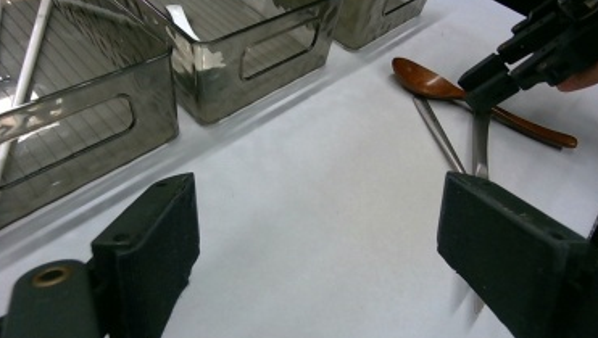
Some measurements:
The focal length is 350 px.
1. How far does the point at column 10, row 287 lie from the point of view of this shot? Tell me briefly.
That's 18.5cm.
2. In three-dimensional space, how far apart are the point at column 258, row 311 and the point at column 495, row 303? Tell me briefly.
They're about 14.7cm apart.
3. Estimate how far from the lens the point at column 273, row 118 is. Tell me briefly.
29.5cm, roughly.
4. Which of the two, the point at column 495, row 303 or the point at column 258, row 311, is further from the camera? Tell me briefly.
The farther one is the point at column 258, row 311.
5. If I'm looking through this camera, how far away is the point at column 502, row 8? Tell me briefly.
Somewhere near 49.9cm.
6. Check whether the distance from the camera to the point at column 593, row 259 exceeds 12cm.
No
7. From the viewpoint of this shot, is the point at column 199, row 184 under 10cm away?
No
8. what is distance between the point at column 502, row 8 and the point at column 199, row 184
Tell me briefly.
roughly 50.0cm
